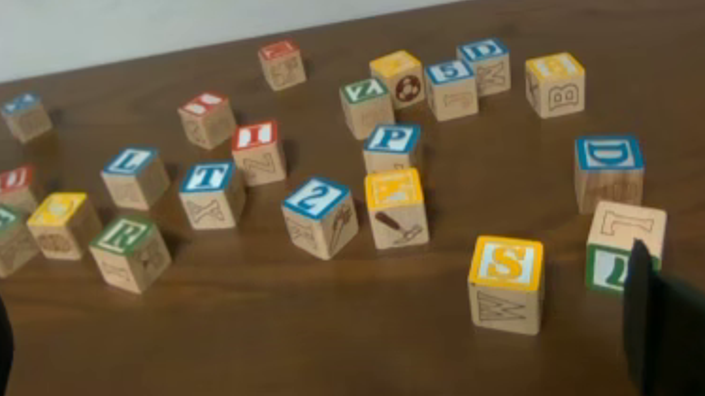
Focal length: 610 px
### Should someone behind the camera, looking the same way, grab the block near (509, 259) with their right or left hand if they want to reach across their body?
left

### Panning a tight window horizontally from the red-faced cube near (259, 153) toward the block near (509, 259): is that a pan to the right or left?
right

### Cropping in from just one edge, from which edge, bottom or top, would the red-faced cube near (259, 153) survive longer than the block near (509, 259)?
bottom

